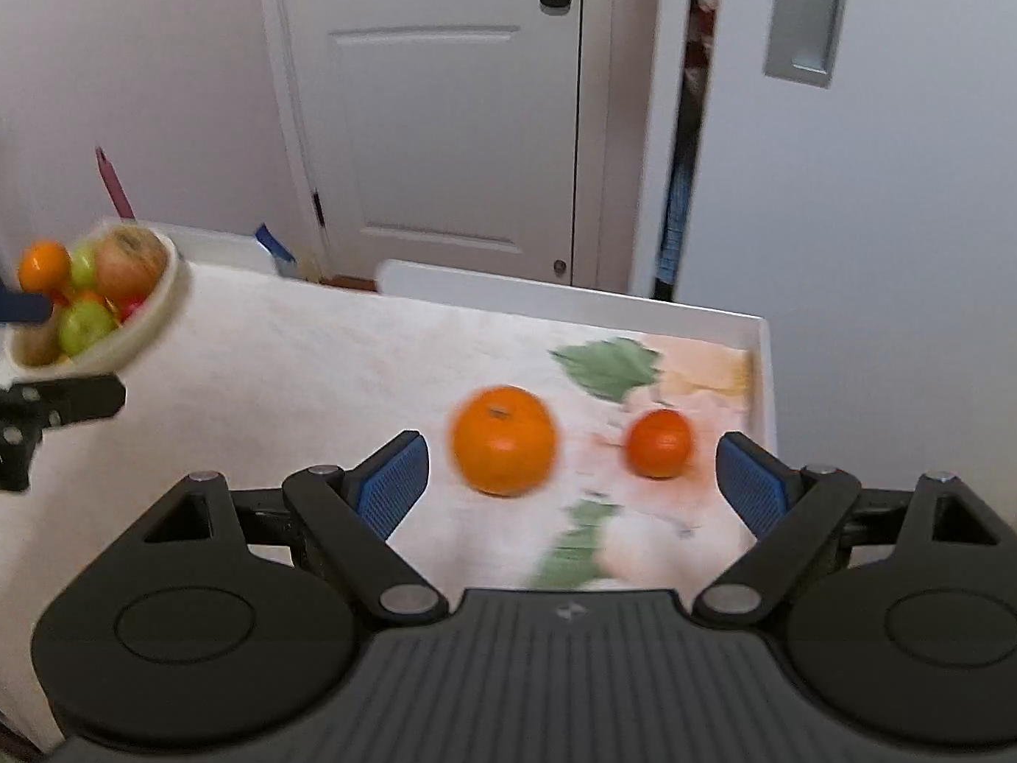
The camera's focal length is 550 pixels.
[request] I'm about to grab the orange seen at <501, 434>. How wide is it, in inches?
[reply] 2.1 inches.
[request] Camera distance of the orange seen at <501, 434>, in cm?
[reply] 26.5 centimeters.
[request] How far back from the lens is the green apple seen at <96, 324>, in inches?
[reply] 11.9 inches.
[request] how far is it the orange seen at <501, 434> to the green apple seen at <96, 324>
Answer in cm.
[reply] 33.2 centimeters.
